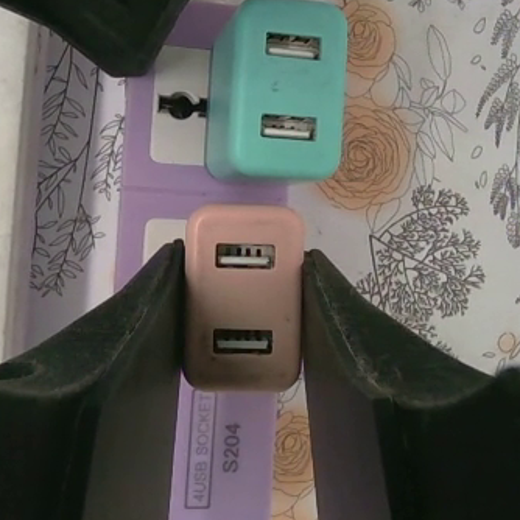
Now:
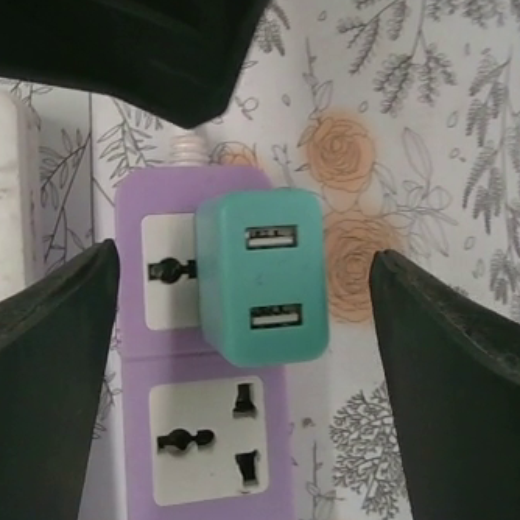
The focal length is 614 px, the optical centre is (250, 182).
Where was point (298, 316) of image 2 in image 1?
[310, 132]
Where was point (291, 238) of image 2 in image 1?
[313, 51]
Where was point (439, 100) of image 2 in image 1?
[470, 3]
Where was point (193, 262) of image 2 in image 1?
[205, 101]
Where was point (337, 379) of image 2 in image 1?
hidden
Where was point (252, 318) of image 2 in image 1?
[264, 127]
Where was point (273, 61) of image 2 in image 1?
out of view
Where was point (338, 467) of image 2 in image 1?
hidden
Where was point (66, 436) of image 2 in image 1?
on the gripper
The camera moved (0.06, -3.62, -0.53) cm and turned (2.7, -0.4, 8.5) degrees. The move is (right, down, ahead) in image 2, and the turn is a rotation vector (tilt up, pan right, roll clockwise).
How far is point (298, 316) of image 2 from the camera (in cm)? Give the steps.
Match in image 1: (310, 132)
Lens distortion: small
With the camera's turn undone = (310, 132) rotated by (-2.7, 0.4, -8.5) degrees = (308, 152)
Disparity in y = 152 - 316 = -164 px
Pixels from centre = 152 - 182 = -30 px
Depth = (focal length * move down - pixels from centre * move ahead) / disparity = (614 * (-3.62) - (-30) * (-0.53)) / (-164) = (-2222.68 - 15.9) / (-164) = -2238.58 / (-164) = 13.6 cm
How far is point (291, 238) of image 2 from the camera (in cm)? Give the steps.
Match in image 1: (313, 51)
Lens distortion: small
With the camera's turn undone = (313, 51) rotated by (-2.7, 0.4, -8.5) degrees = (299, 73)
Disparity in y = 73 - 238 = -165 px
Pixels from centre = 73 - 182 = -109 px
Depth = (focal length * move down - pixels from centre * move ahead) / disparity = (614 * (-3.62) - (-109) * (-0.53)) / (-165) = (-2222.68 - 57.77) / (-165) = -2280.45 / (-165) = 13.8 cm
